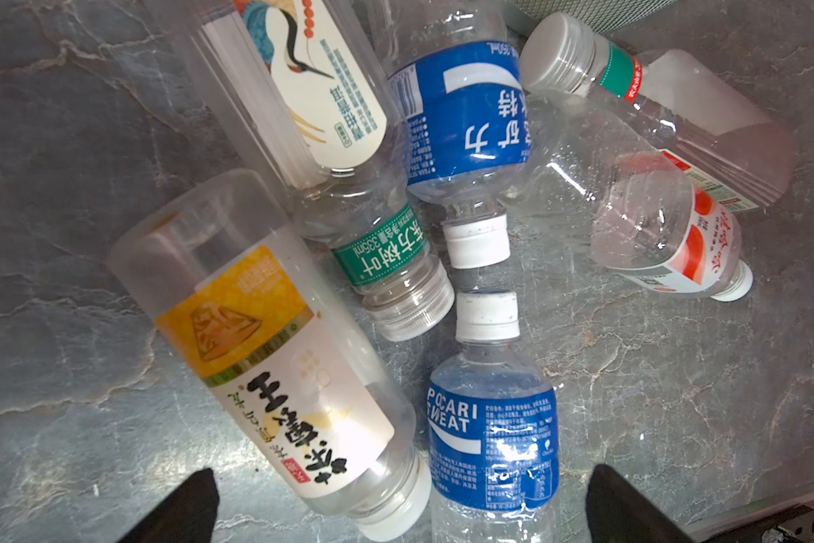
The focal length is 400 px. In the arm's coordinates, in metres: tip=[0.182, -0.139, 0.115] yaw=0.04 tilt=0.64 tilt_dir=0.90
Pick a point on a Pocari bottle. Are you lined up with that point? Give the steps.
Pocari bottle: at (494, 411)
Where the gripper would land if lowered straight down: (334, 418)
Gap right in the picture ≈ 0.073 m
Gap up in the picture ≈ -0.009 m
Picture right, in the arm's axes = (cos(yaw), sin(yaw)) = (cos(0.04), sin(0.04)) = (0.999, 0.040)
Picture up, in the arm's axes = (-sin(yaw), cos(yaw)) = (-0.040, 0.999)
Move = gap right × picture right + gap up × picture up = 0.073 × (0.999, 0.040) + (-0.009) × (-0.040, 0.999) = (0.073, -0.006) m
Target = tip + move = (0.182, -0.139) + (0.073, -0.006) = (0.255, -0.145) m
Distance to move = √(0.073² + (-0.006)²) = 0.073 m
Lined up (within 0.02 m)? 0.073 ≥ 0.02, so no
